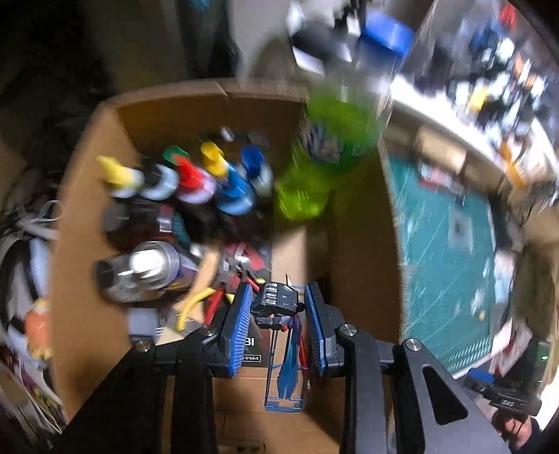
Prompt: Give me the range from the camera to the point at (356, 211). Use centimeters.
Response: Around 19.9 cm

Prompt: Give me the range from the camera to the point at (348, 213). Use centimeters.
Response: Around 21.8 cm

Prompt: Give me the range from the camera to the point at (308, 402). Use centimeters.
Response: Around 21.4 cm

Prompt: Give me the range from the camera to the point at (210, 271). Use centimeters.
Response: Around 24.2 cm

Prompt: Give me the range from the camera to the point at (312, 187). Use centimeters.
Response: Around 21.5 cm

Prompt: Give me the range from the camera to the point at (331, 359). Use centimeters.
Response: Around 6.6 cm

